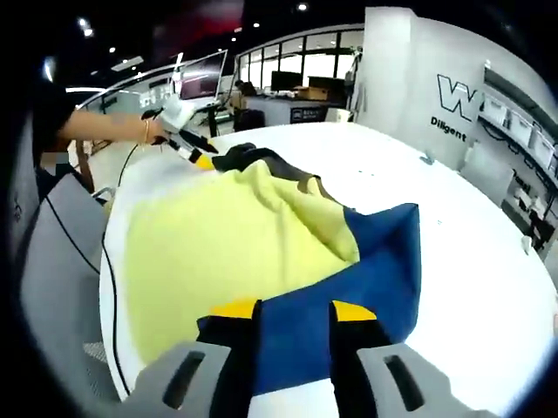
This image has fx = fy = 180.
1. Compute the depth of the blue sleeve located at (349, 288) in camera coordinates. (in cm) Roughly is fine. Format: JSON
{"answer_cm": 19}
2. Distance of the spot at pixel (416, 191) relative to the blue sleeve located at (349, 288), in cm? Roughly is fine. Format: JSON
{"answer_cm": 36}
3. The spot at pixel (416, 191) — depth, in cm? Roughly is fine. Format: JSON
{"answer_cm": 39}
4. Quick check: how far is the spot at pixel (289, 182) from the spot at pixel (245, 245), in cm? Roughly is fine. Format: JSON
{"answer_cm": 16}
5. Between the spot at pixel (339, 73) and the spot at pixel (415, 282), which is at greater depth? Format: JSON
{"answer": "spot at pixel (339, 73)"}
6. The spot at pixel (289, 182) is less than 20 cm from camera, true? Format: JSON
{"answer": false}
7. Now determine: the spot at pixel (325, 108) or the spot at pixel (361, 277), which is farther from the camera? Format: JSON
{"answer": "spot at pixel (325, 108)"}
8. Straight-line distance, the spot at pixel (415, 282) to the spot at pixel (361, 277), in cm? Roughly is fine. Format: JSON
{"answer_cm": 7}
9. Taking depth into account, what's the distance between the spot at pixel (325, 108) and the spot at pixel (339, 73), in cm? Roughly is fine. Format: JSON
{"answer_cm": 163}
